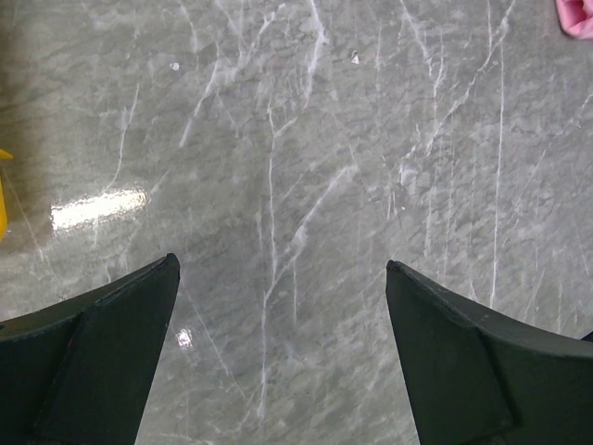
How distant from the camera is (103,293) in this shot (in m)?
0.102

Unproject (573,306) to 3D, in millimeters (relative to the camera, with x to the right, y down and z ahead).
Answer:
(379, 111, 489)

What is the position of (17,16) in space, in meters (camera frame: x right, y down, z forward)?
(-0.200, -0.150, 0.259)

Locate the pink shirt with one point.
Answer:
(576, 14)

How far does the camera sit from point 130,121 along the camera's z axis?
28.5 cm

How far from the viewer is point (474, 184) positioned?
424mm

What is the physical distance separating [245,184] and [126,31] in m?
0.153

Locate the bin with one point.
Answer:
(3, 189)

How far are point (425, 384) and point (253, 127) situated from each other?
266mm

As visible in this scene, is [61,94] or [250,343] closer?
[61,94]

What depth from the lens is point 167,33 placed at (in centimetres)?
29.7

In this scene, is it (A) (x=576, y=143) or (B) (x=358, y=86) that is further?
(A) (x=576, y=143)

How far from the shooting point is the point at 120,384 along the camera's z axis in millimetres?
102

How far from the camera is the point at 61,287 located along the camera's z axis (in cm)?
26.6

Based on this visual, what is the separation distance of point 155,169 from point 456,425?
0.272m

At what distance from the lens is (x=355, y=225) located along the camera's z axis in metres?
0.361

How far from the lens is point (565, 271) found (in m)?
0.484

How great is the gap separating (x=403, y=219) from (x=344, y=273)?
0.090m

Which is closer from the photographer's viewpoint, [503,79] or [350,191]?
[350,191]
